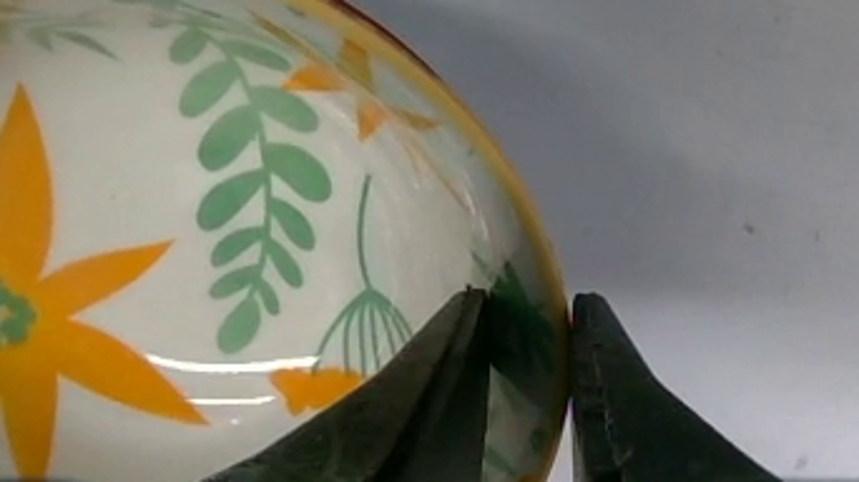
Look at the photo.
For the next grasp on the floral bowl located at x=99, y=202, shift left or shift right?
Left

